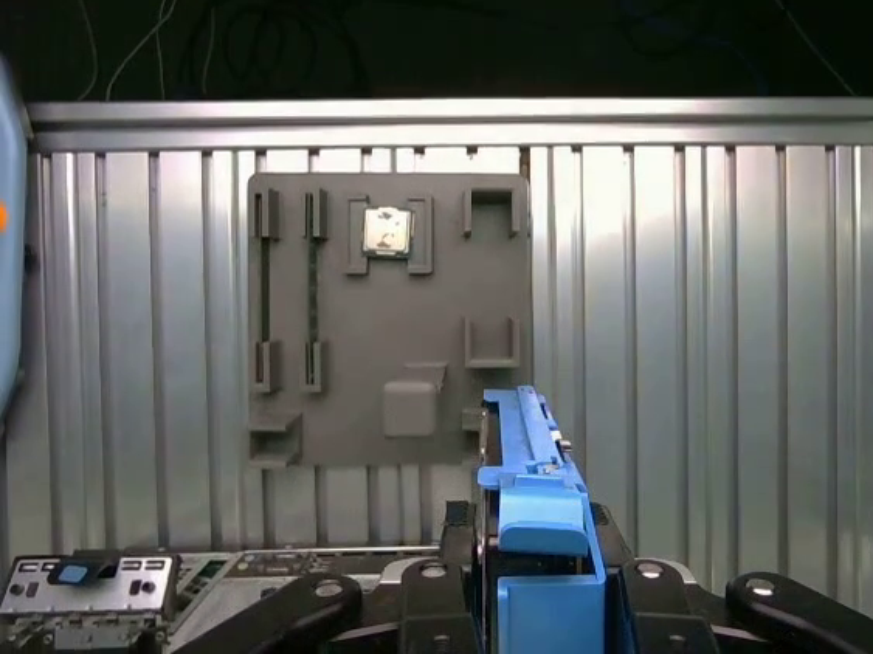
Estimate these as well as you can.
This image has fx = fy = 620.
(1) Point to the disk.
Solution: (531, 507)
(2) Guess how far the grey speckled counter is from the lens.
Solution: Grey speckled counter not found
